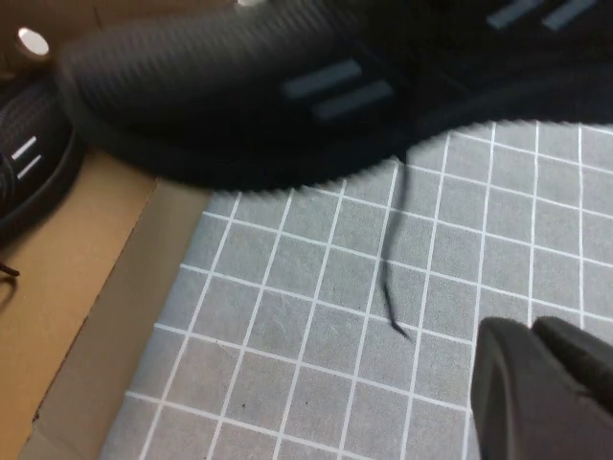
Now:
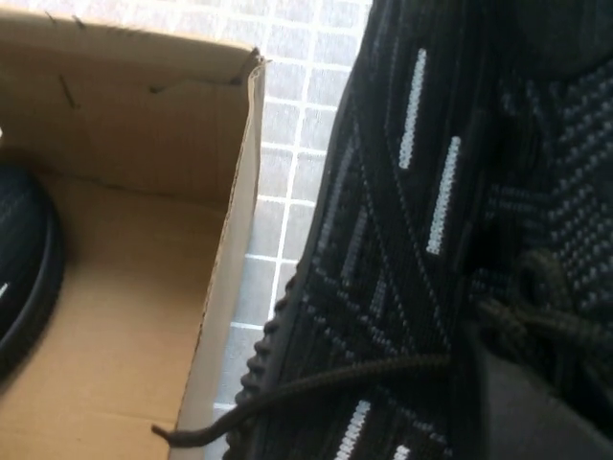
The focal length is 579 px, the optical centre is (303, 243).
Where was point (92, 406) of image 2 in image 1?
[99, 248]
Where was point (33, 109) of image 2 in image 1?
[77, 27]
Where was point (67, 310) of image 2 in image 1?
[88, 181]
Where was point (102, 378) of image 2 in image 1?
[108, 230]
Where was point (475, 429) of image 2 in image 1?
on the gripper
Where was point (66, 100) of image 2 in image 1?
[102, 21]
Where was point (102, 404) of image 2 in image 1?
[106, 248]
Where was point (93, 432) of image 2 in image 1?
[98, 265]
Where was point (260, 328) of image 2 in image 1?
[230, 213]
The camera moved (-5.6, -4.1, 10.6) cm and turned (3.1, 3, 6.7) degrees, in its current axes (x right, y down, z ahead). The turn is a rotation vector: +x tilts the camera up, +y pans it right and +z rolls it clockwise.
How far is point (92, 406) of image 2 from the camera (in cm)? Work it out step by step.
In image 1: (99, 248)
Lens distortion: small
Without the rotation = (99, 248) rotated by (-3.1, -3, -6.7) degrees = (68, 306)
Disparity in y = 306 - 406 = -100 px
Pixels from centre = 306 - 243 = 63 px
Depth = (focal length * move down - pixels from centre * move ahead) / disparity = (579 * (-4.1) - 63 * 10.6) / (-100) = (-2373.9 - 667.8) / (-100) = -3041.7 / (-100) = 30.4 cm
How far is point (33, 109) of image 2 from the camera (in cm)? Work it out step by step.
In image 1: (77, 27)
Lens distortion: small
Without the rotation = (77, 27) rotated by (-3.1, -3, -6.7) degrees = (23, 87)
Disparity in y = 87 - 109 = -22 px
Pixels from centre = 87 - 243 = -156 px
Depth = (focal length * move down - pixels from centre * move ahead) / disparity = (579 * (-4.1) - (-156) * 10.6) / (-22) = (-2373.9 - (-1653.6)) / (-22) = -720.3 / (-22) = 32.7 cm
